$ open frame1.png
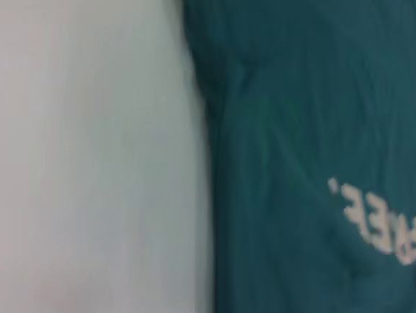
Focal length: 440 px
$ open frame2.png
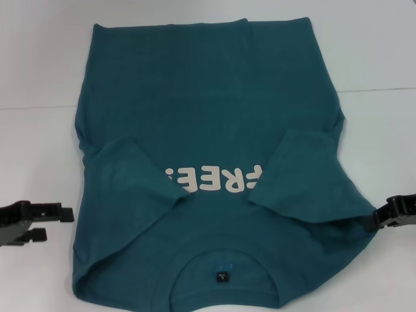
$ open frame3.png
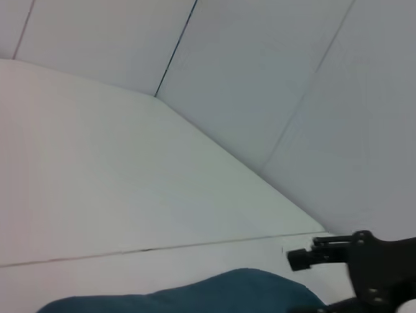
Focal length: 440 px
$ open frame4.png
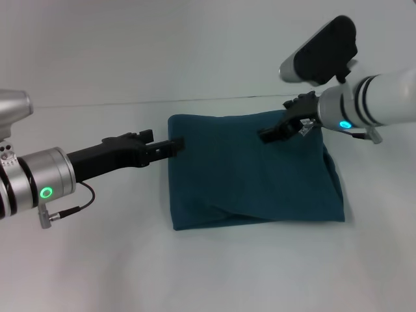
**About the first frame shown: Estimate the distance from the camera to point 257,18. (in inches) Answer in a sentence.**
The depth is 15.1 in.

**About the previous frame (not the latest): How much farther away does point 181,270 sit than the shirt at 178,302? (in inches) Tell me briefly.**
2.6 in farther.

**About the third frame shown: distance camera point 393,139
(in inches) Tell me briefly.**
Depth: 31.6 in.

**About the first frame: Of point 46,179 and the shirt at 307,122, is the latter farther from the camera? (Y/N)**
Y

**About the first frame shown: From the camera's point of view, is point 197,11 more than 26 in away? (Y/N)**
N

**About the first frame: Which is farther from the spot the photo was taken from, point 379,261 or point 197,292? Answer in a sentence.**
My answer is point 379,261.

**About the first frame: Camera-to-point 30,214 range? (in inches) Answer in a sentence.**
Its depth is about 7.8 in.

